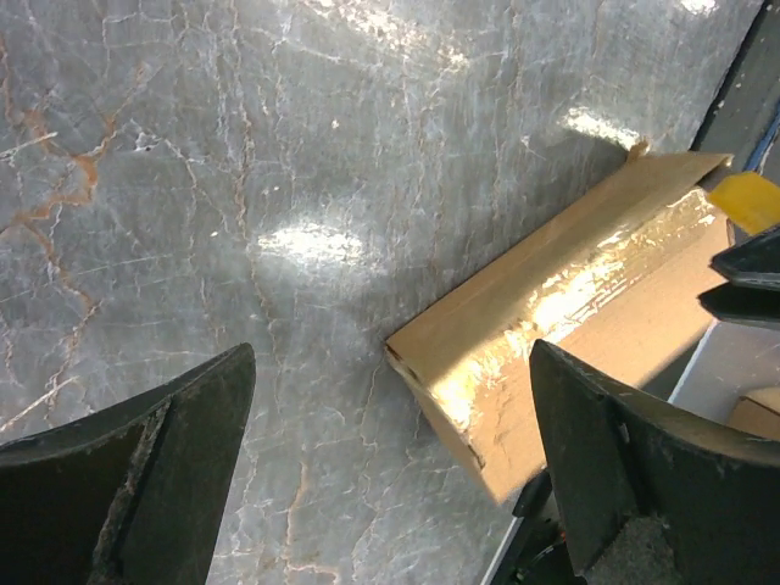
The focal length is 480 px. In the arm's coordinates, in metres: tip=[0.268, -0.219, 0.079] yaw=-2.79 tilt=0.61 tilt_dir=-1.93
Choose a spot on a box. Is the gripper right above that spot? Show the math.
Box: at (605, 280)
Spot straight below the gripper: (324, 273)
Gap right in the picture ≈ 0.122 m
Gap up in the picture ≈ -0.009 m
Picture right, in the arm's axes = (cos(yaw), sin(yaw)) = (cos(-2.79), sin(-2.79)) = (-0.939, -0.344)
Picture up, in the arm's axes = (-sin(yaw), cos(yaw)) = (0.344, -0.939)
Move = gap right · picture right + gap up · picture up = 0.122 · (-0.939, -0.344) + (-0.009) · (0.344, -0.939) = (-0.118, -0.034) m
Target = tip + move = (0.268, -0.219) + (-0.118, -0.034) = (0.150, -0.253) m
Distance to move = √((-0.118)² + (-0.034)²) = 0.123 m
Lined up (within 0.02 m)? 0.123 ≥ 0.02, so no
